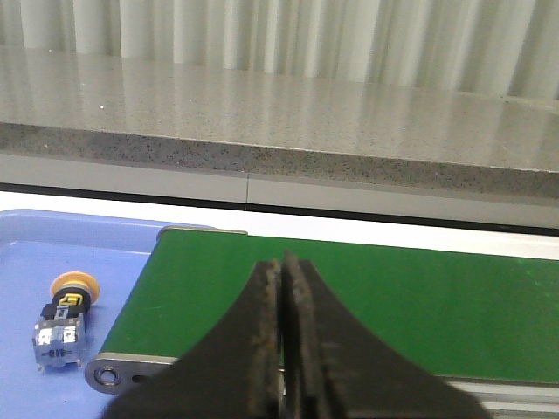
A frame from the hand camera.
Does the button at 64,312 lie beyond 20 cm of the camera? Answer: yes
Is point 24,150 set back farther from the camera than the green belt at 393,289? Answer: yes
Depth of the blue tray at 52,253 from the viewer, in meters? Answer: It's about 0.451 m away.
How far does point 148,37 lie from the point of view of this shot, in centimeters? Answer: I'd say 105.6 cm.
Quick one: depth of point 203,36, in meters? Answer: 1.050 m from the camera.
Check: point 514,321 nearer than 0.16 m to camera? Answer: no
